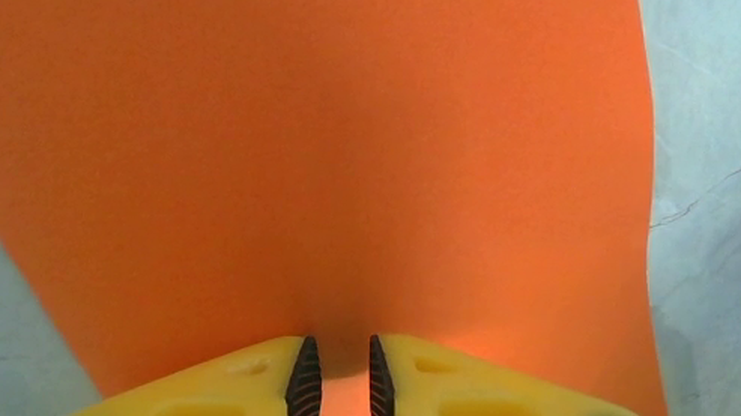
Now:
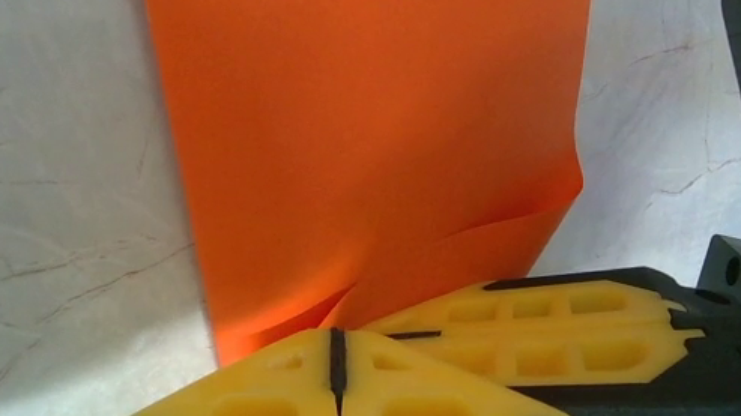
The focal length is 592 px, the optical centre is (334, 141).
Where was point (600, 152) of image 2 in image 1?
[691, 278]
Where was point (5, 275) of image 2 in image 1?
out of view
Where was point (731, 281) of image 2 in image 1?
out of view
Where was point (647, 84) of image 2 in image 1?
out of view
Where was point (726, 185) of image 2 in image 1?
out of view
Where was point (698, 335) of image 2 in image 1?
out of view
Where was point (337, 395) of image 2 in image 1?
on the gripper
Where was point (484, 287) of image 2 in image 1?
out of view
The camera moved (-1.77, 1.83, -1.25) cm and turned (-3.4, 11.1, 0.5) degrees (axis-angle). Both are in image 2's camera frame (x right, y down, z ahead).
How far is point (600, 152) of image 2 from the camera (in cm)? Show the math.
In image 1: (691, 278)
Lens distortion: small
Corrected for the turn = (691, 278) rotated by (3.4, -11.1, -0.5) degrees = (547, 229)
Shift in y = 229 - 152 = 77 px
Pixels from centre = 229 - 141 = 88 px
Depth = (focal length * move down - pixels from centre * move ahead) / shift = (592 * 1.83 - 88 * (-1.25)) / 77 = (1083.36 - (-110)) / 77 = 1193.36 / 77 = 15.5 cm
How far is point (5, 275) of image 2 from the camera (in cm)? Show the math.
In image 1: out of view, so can't triangulate
Depth by eye: about 7.9 cm
